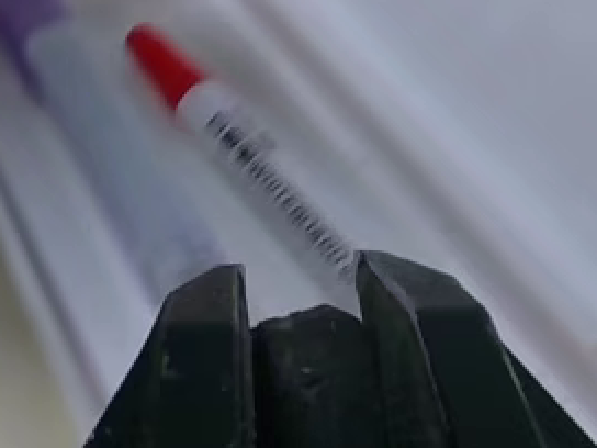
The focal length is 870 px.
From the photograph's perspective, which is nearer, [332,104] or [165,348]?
[165,348]

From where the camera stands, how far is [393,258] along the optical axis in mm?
97

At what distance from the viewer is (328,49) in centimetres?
22.2

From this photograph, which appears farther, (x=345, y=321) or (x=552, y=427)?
(x=345, y=321)

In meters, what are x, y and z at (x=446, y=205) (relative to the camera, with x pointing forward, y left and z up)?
(0.196, -0.033, 0.004)

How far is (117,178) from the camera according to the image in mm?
194

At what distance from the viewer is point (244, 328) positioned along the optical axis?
80 mm

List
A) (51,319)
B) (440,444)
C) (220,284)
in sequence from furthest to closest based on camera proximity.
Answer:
(51,319) → (220,284) → (440,444)

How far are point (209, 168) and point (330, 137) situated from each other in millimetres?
31

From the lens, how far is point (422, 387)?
0.070 metres

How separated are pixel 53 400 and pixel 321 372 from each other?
0.355 ft

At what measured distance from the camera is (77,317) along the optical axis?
185mm

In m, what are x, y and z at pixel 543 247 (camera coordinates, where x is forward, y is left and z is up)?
(0.178, -0.049, -0.005)

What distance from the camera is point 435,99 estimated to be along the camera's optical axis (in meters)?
0.194

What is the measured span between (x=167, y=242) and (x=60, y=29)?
6.5 cm

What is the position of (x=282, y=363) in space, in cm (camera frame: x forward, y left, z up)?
(8.3, 0.2, -1.3)

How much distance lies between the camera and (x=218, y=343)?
7.5 centimetres

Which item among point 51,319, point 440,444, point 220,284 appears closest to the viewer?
point 440,444

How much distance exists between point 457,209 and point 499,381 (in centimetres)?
12.7

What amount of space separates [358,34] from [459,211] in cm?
5.1

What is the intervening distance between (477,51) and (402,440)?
0.421ft

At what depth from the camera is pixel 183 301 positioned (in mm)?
83
